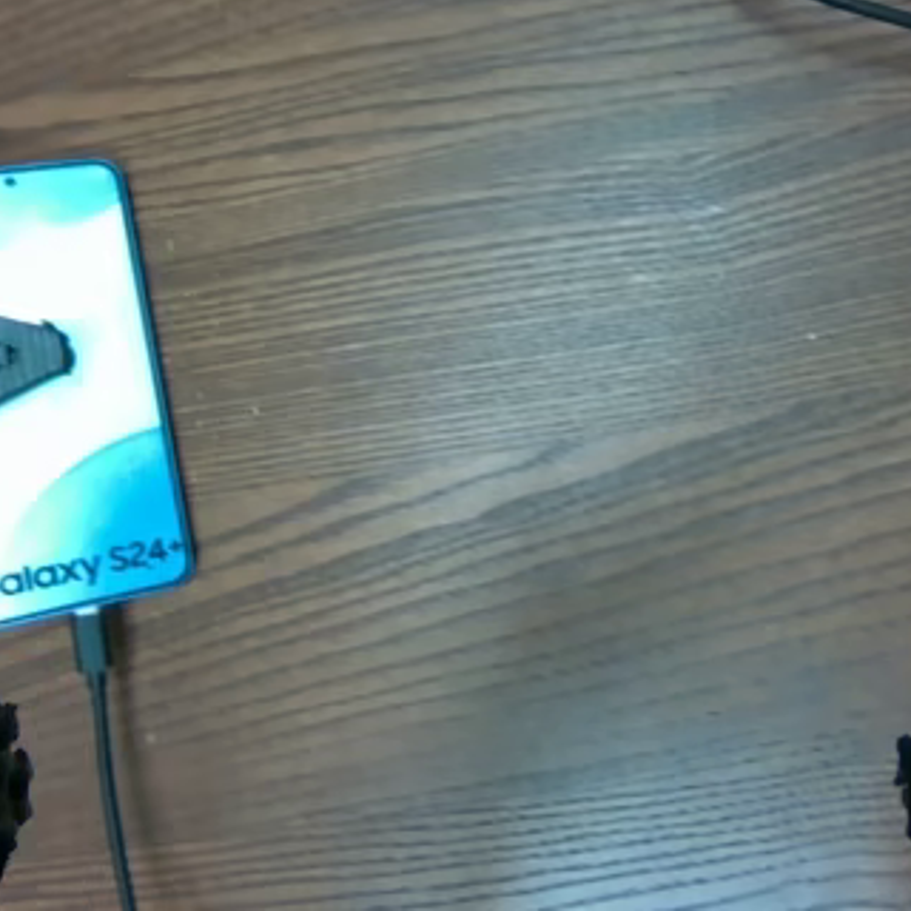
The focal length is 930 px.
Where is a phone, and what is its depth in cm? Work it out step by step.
Pixel: (66, 511)
Edges: (2, 170), (82, 607)
Size in the image = √((82 − 2)² + (607 − 170)²) = 444 px
Actual size ≈ 16.0 cm
Depth = focal length × actual size / size in the image = 930 × 16.0 / 444 = 33.5 cm
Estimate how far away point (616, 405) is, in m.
0.32
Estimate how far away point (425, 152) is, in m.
0.33
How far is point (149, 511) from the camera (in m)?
0.33
